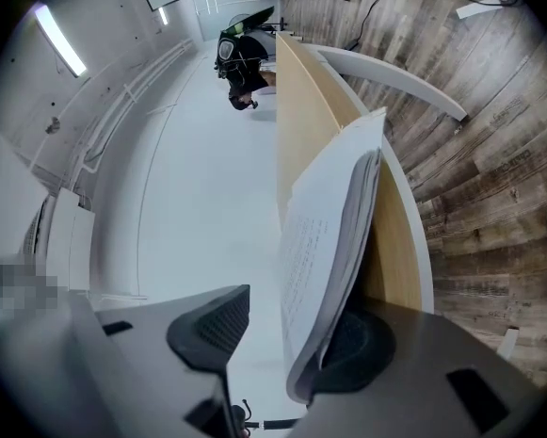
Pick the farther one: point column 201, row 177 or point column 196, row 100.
Point column 196, row 100, it's more distant.
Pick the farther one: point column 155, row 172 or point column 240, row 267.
Point column 155, row 172, it's more distant.
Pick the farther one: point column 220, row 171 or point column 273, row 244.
Point column 220, row 171, it's more distant.
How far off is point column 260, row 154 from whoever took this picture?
Maybe 1.28 m.
